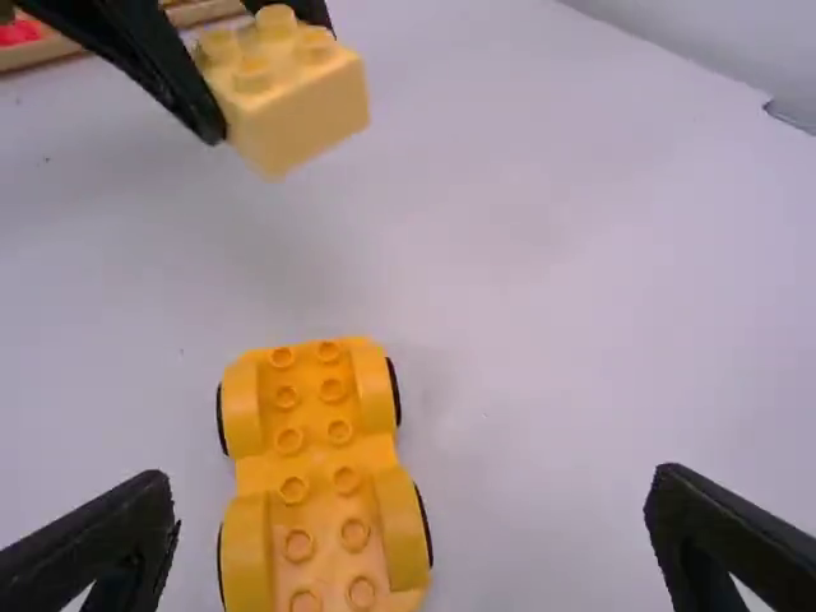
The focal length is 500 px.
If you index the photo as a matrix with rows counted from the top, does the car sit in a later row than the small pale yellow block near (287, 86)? yes
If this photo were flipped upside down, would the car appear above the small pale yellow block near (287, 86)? yes
